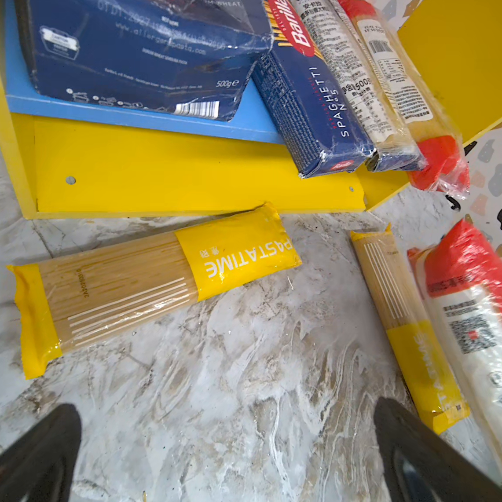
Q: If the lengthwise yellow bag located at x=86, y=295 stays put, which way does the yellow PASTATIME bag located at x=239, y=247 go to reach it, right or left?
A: Left
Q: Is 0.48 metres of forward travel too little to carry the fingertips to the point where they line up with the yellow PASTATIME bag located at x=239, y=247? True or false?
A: False
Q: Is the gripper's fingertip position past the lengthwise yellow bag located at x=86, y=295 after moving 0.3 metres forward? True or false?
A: True
